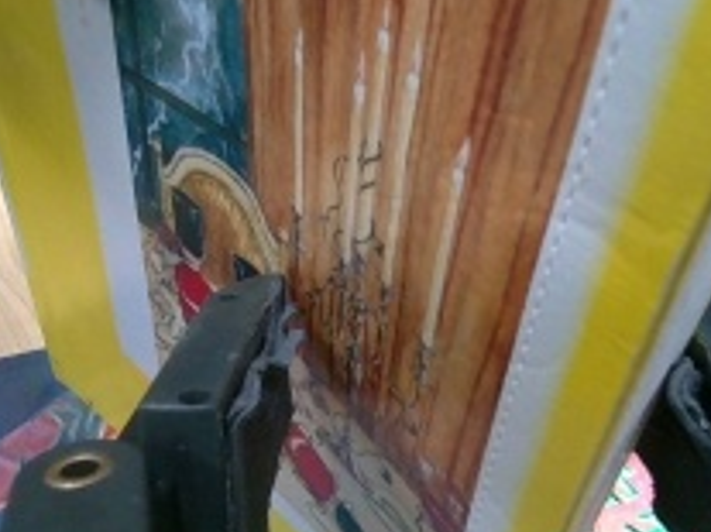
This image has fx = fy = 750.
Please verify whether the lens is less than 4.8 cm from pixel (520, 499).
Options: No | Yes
No
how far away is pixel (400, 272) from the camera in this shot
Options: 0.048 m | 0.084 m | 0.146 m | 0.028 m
0.084 m
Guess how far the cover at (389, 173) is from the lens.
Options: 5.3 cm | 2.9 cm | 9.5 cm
9.5 cm
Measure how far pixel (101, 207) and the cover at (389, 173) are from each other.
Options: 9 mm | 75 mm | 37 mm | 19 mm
75 mm
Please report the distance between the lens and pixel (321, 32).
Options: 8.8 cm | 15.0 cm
8.8 cm
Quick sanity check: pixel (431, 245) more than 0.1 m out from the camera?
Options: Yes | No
No
